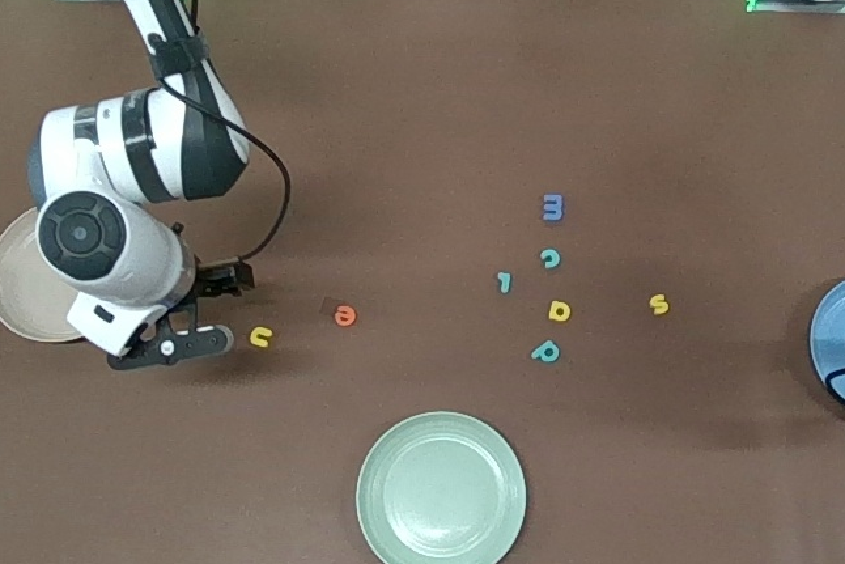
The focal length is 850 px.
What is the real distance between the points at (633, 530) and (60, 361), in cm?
74.5
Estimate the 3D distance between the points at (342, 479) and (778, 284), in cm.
61.3
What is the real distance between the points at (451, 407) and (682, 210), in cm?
41.2
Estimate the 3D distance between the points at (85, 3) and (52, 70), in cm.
11.7
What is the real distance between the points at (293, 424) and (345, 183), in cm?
33.5
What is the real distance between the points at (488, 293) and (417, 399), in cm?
16.8
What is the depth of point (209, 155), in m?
0.729
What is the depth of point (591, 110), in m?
1.203
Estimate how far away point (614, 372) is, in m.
1.084
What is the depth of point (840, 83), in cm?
121.2
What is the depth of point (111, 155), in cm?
71.9
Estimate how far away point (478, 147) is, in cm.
118.6
